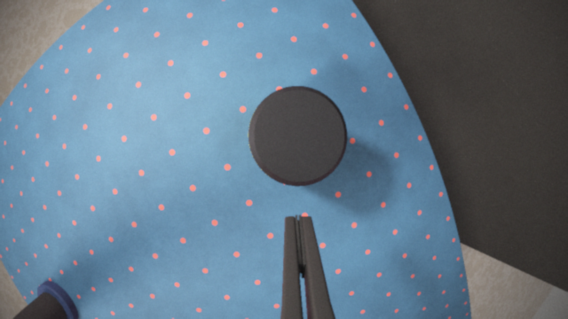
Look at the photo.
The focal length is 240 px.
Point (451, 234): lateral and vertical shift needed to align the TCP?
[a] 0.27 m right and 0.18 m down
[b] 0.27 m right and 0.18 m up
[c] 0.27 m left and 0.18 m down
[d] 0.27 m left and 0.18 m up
a
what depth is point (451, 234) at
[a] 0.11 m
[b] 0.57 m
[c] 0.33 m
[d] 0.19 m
c
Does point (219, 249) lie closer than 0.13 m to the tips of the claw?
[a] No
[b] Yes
a
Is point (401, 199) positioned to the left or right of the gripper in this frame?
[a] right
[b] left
a
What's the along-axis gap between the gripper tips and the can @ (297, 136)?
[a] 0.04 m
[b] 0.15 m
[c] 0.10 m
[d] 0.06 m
d
